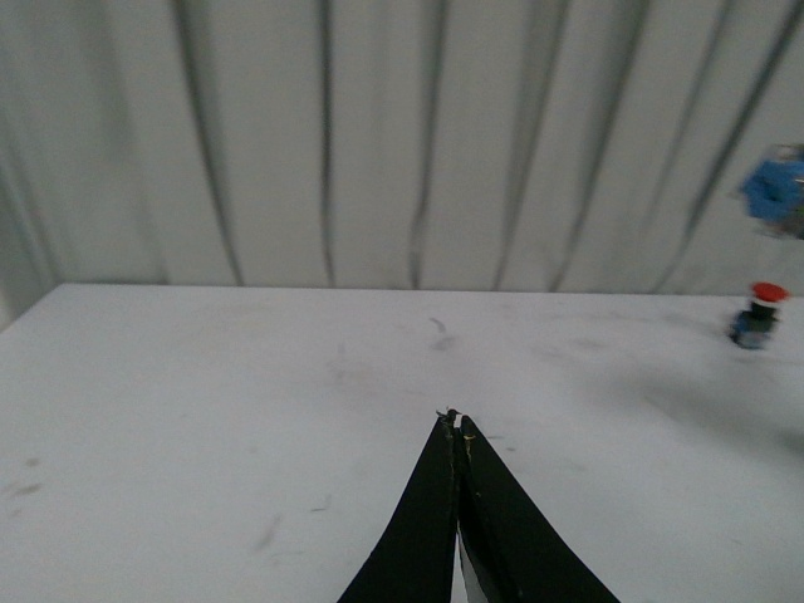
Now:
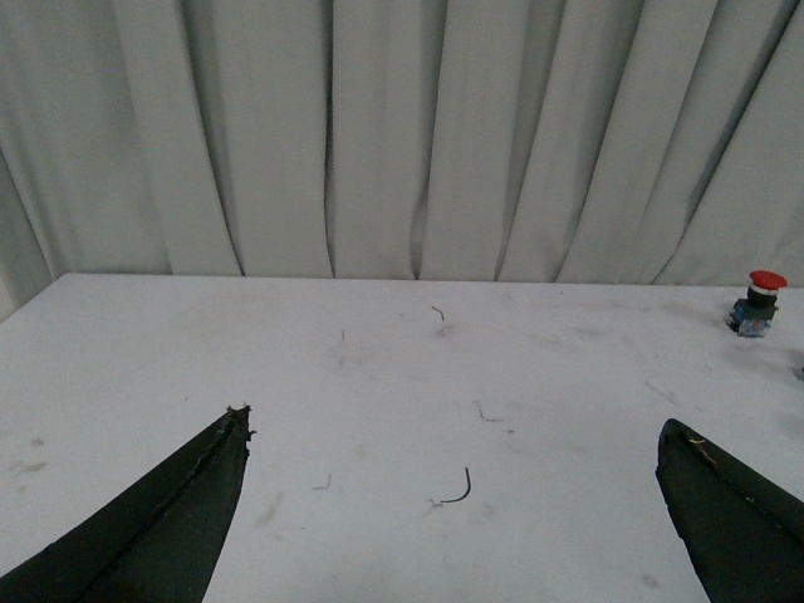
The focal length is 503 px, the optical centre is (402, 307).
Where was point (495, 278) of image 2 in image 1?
[495, 288]
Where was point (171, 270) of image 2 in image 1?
[168, 280]
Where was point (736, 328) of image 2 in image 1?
[737, 340]
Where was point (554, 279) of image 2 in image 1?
[554, 289]
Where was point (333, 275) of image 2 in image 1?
[331, 285]
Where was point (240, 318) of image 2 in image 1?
[238, 330]
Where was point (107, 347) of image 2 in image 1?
[103, 361]
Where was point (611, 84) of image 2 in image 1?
[612, 95]
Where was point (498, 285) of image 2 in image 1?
[498, 296]
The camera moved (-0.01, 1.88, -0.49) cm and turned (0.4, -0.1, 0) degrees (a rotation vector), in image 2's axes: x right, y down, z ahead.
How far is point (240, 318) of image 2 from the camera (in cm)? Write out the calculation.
In image 1: (238, 330)
Lens distortion: small
Without the rotation = (238, 330) rotated by (-0.4, 0.1, 0) degrees = (239, 334)
Shift in y = 334 - 318 = 16 px
Pixels from centre = 334 - 307 = 27 px
Depth = (focal length · move down - pixels from centre · move ahead) / shift = (503 · 1.88 - 27 · (-0.49)) / 16 = (945.64 - (-13.23)) / 16 = 958.87 / 16 = 59.9 cm
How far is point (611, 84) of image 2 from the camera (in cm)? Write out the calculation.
In image 1: (612, 95)
Lens distortion: small
Without the rotation = (612, 95) rotated by (-0.4, 0.1, 0) degrees = (612, 99)
Shift in y = 99 - 84 = 15 px
Pixels from centre = 99 - 307 = -208 px
Depth = (focal length · move down - pixels from centre · move ahead) / shift = (503 · 1.88 - (-208) · (-0.49)) / 15 = (945.64 - 101.92) / 15 = 843.72 / 15 = 56.2 cm
